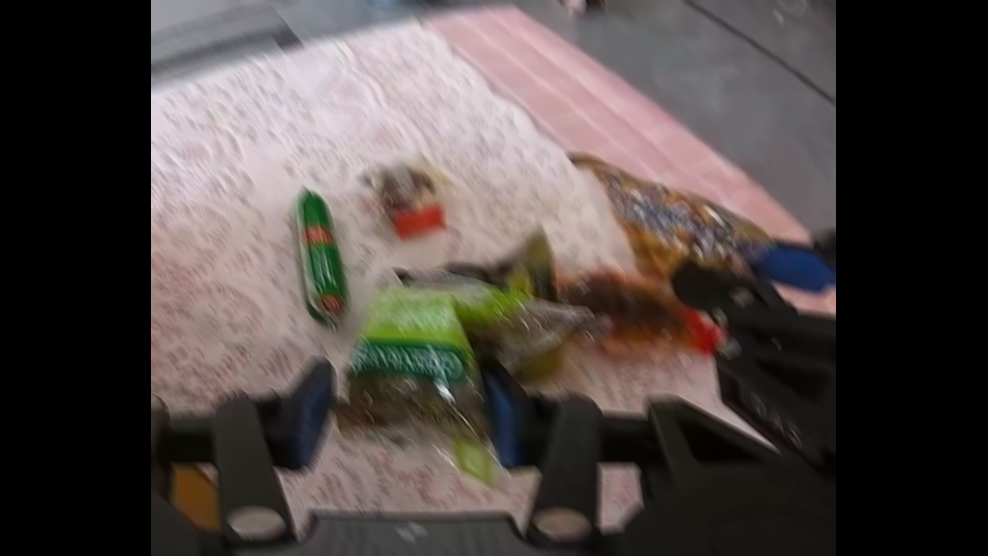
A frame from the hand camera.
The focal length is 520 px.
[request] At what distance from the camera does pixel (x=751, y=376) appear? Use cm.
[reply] 12 centimeters
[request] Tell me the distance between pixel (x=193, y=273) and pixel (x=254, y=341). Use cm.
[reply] 6 centimeters
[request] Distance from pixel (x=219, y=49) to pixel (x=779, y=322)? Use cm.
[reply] 143 centimeters
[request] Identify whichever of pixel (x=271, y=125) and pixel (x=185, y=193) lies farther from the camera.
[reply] pixel (x=271, y=125)
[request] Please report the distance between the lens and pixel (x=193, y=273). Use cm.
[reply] 26 centimeters
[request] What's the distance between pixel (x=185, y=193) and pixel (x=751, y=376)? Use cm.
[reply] 32 centimeters
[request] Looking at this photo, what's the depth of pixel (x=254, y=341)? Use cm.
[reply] 24 centimeters
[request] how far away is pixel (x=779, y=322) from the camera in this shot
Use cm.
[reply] 13 centimeters
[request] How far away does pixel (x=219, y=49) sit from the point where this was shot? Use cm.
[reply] 115 centimeters
